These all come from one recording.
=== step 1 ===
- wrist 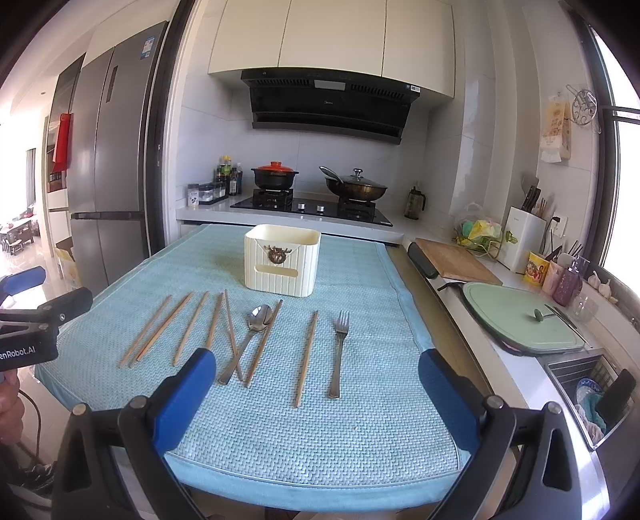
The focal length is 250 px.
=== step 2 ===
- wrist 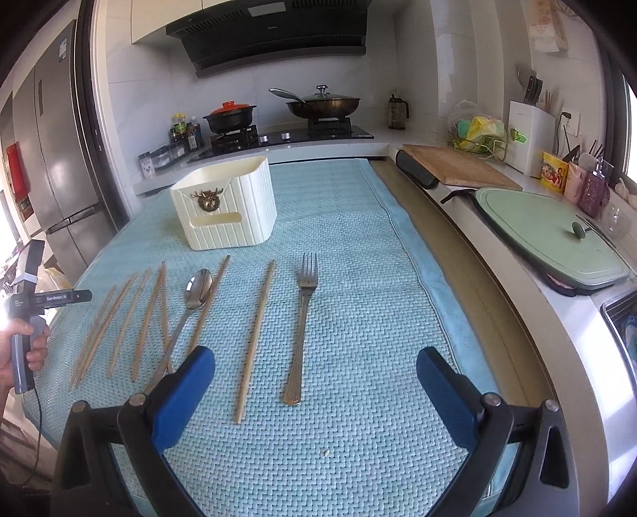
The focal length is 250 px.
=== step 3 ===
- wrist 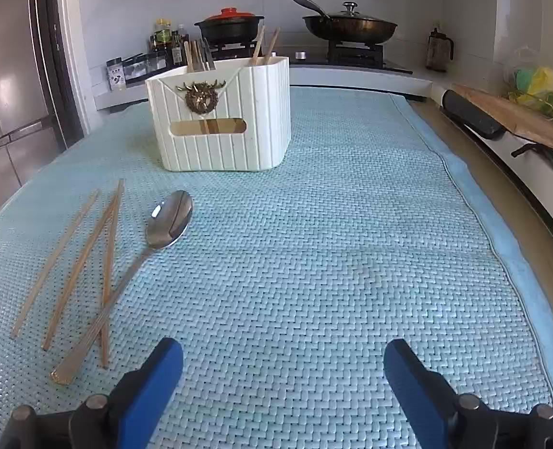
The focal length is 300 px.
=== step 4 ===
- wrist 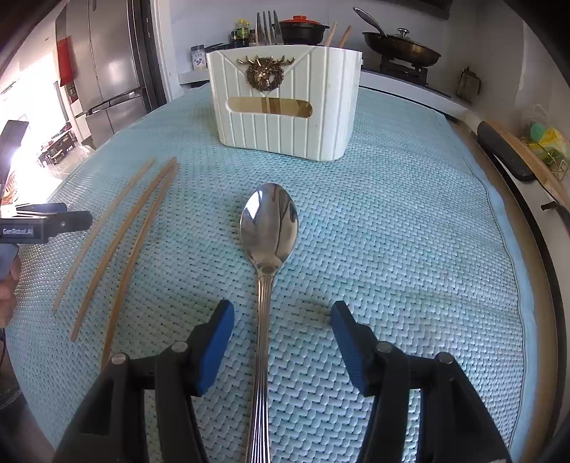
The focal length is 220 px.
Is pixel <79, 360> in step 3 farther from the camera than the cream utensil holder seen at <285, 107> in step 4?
no
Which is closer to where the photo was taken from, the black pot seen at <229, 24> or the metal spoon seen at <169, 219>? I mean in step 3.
metal spoon
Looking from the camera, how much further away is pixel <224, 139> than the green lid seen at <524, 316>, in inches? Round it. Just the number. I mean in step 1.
35
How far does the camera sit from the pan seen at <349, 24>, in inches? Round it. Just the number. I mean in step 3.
29
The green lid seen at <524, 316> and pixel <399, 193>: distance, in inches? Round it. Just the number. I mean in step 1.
46
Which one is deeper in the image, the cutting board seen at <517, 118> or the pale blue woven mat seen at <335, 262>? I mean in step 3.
cutting board
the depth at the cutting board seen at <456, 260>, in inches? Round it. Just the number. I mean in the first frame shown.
27
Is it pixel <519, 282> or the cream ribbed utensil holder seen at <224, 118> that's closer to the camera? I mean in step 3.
pixel <519, 282>
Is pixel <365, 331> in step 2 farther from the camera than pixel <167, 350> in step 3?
yes
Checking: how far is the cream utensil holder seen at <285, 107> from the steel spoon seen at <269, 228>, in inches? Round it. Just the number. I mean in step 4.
5
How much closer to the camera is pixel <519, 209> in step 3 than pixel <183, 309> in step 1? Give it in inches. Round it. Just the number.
7
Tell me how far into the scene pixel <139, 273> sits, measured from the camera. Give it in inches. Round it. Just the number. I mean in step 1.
22
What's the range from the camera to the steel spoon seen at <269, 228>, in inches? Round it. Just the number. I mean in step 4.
6
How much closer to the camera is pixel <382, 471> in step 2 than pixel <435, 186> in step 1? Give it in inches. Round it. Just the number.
39
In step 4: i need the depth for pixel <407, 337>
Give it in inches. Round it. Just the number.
4
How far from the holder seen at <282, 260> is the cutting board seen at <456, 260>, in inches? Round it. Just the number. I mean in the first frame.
21
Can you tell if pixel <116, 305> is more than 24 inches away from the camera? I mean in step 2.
no
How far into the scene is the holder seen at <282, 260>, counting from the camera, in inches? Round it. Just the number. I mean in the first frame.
20
